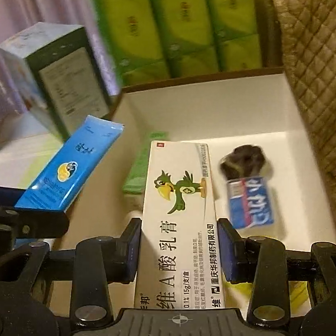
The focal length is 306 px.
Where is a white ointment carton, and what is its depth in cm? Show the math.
Position in the image: (178, 225)
Endpoints: (142, 225), (216, 225)
Span in pixels = 216 - 142 = 74 px
Physical span ≈ 3.3 cm
Distance = focal length × physical span / span in pixels = 306 × 3.3 / 74 = 13.6 cm
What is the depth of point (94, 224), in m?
0.33
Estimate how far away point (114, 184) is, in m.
0.40
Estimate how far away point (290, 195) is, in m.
0.38
